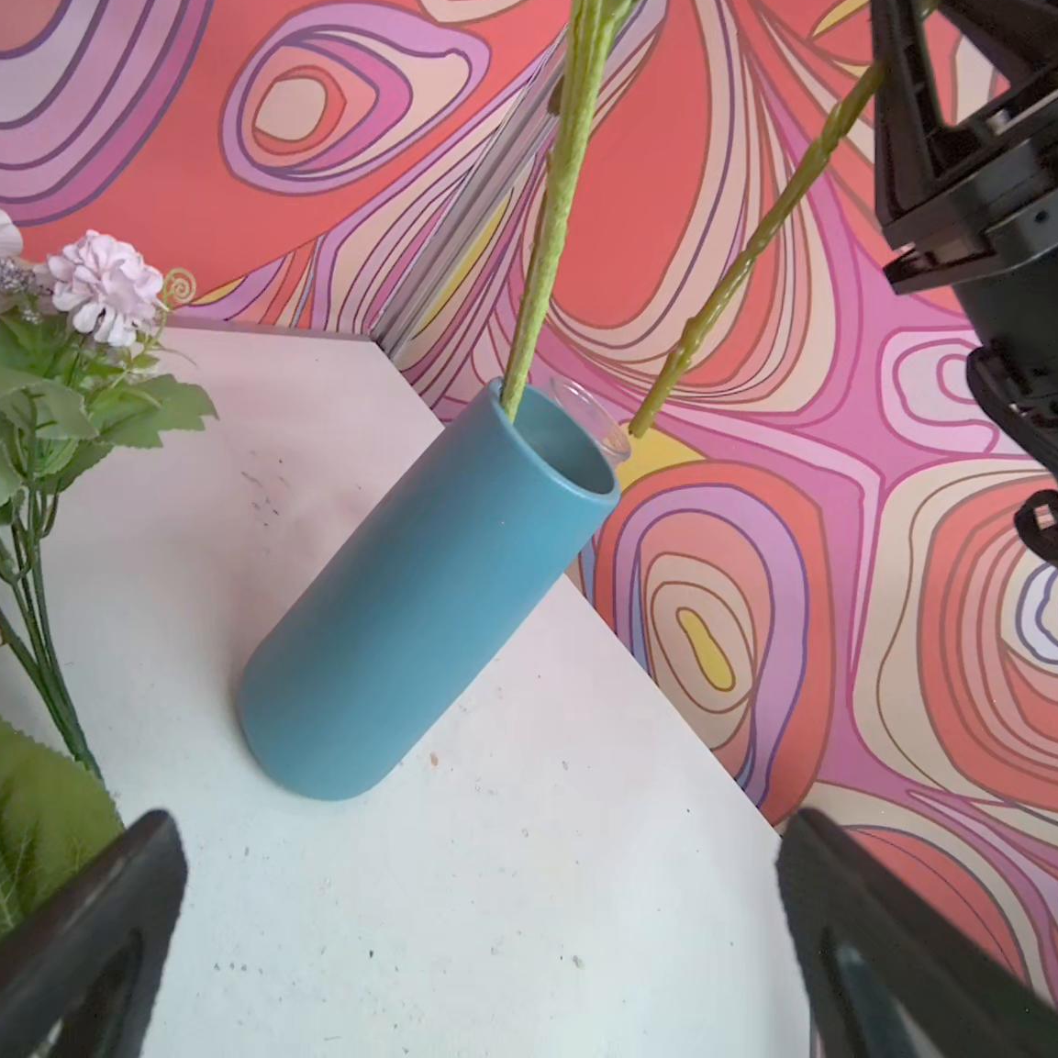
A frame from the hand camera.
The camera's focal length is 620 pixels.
Please say whether the blue vase appears left or right of the green leaf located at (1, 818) in the photo.

right

in the photo, does the green leaf have to go down or up to get to the blue vase?

up

Is the blue vase wider than 4 cm across?

yes

